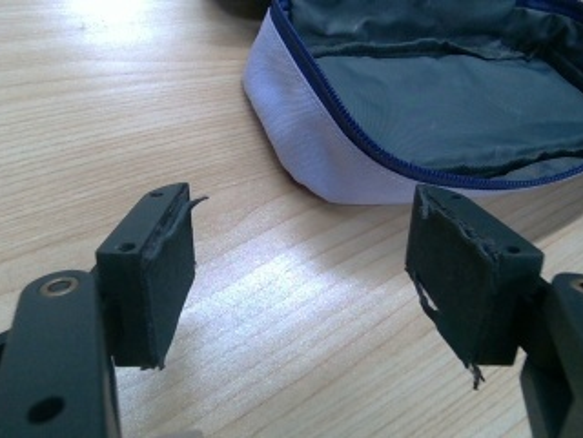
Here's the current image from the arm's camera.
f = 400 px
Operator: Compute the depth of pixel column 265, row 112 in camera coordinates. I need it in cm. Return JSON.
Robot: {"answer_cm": 17.3}
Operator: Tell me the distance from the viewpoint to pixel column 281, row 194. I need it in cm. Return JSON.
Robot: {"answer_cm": 16.8}
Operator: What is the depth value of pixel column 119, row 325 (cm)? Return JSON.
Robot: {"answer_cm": 7.2}
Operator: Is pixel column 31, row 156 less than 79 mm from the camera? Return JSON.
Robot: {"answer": false}
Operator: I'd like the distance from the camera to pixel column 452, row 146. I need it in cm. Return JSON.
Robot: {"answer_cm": 19.7}
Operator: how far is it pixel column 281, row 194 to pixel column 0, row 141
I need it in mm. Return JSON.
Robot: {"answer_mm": 114}
